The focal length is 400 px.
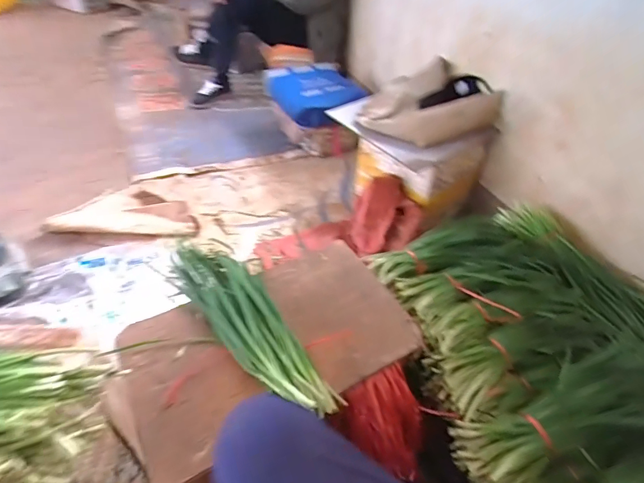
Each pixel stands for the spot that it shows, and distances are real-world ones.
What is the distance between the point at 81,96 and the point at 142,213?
120.6cm

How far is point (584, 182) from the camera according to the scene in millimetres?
1072

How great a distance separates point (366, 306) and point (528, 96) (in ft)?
2.798

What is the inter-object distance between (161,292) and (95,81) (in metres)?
1.719

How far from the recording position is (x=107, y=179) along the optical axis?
1.594 m

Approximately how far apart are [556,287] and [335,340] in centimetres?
60.1

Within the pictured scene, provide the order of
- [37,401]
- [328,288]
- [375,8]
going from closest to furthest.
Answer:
[37,401], [328,288], [375,8]

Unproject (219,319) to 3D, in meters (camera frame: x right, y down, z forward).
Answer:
(-0.181, 0.138, 0.704)

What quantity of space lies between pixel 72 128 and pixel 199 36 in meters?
0.860

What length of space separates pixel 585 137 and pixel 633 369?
564mm

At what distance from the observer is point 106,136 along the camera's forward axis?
6.161 ft

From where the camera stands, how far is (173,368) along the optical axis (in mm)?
662

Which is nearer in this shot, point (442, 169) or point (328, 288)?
point (328, 288)

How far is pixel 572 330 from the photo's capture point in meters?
0.858

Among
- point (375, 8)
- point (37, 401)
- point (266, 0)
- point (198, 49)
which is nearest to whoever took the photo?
point (37, 401)

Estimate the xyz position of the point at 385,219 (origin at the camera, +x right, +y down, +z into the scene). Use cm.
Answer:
(20.7, -7.2, 129.6)

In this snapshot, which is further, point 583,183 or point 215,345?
point 583,183

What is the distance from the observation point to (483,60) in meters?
1.290

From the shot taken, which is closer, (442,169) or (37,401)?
(37,401)

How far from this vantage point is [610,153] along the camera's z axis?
95.9cm

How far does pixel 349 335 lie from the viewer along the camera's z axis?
2.411ft

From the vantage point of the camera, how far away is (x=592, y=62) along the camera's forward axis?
0.937 metres

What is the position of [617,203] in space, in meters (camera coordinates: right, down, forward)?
(0.746, -0.095, 1.001)
